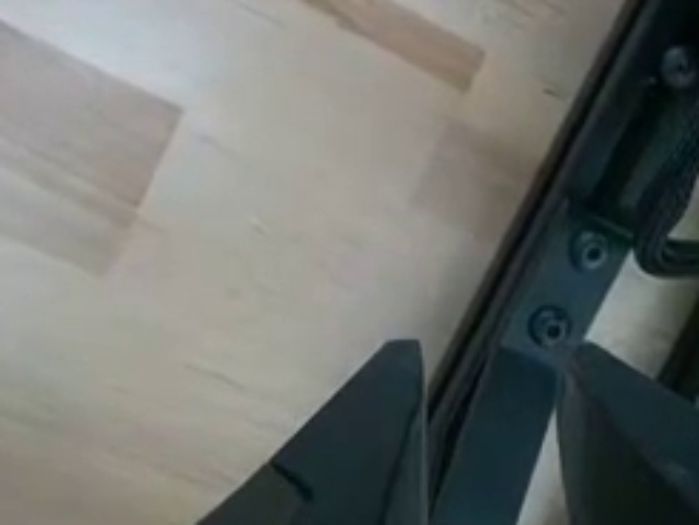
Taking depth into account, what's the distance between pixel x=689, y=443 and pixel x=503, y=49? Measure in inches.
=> 6.2 in
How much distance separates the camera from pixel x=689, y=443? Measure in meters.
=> 0.078 m
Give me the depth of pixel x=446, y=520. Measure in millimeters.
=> 198 mm
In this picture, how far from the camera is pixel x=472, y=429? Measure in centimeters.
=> 20.3 cm
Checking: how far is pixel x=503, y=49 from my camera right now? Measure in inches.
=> 8.7 in
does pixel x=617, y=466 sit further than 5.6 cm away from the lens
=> yes
